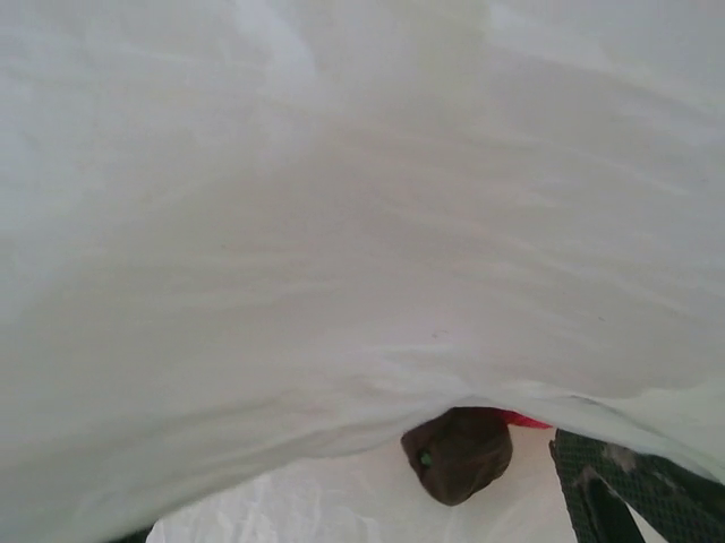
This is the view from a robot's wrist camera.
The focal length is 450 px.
[INFO] pixel column 508, row 440 z-depth (m): 0.253
[INFO] pixel column 466, row 146 z-depth (m): 0.248
[INFO] pixel column 494, row 498 z-depth (m): 0.307
